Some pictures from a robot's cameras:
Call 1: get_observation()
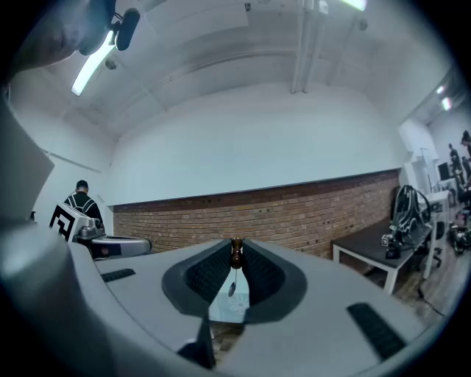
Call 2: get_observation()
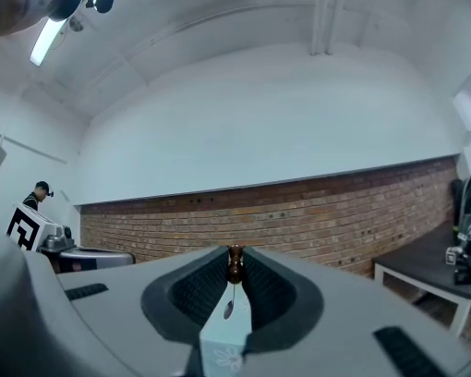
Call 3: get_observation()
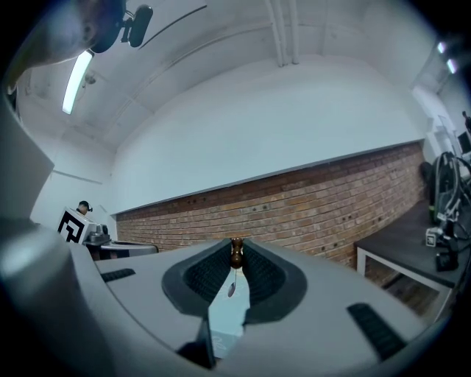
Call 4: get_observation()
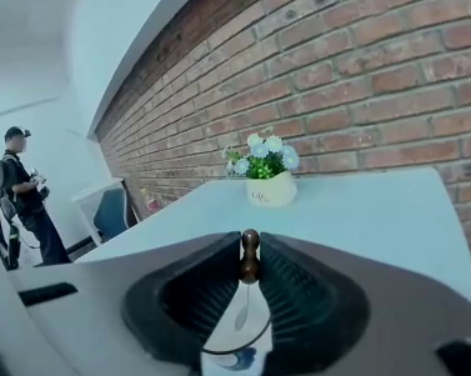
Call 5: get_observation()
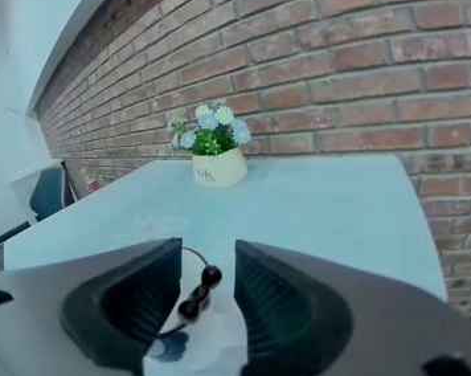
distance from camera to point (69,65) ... 803 millimeters.
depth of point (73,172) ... 1582 millimeters.
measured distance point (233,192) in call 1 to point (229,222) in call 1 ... 341 millimeters.
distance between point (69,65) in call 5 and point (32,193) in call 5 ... 839 millimeters.
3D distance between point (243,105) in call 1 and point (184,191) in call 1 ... 1337 millimeters.
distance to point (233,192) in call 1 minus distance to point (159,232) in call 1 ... -207 millimeters.
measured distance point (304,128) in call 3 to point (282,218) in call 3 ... 711 millimeters.
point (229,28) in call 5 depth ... 390 millimeters.
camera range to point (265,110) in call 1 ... 1219 millimeters.
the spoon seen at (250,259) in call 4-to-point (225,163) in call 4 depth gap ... 633 millimeters.
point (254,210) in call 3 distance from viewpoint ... 861 millimeters.
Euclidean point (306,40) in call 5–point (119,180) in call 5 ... 695 millimeters.
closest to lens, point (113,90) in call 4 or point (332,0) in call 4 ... Point (332,0) in call 4.
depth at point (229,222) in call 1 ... 1170 millimeters.
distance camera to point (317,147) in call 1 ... 1010 millimeters.
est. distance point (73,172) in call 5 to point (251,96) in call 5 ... 1976 millimeters.
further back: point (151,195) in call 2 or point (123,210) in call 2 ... Point (123,210) in call 2.
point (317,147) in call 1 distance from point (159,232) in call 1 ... 2266 millimeters.
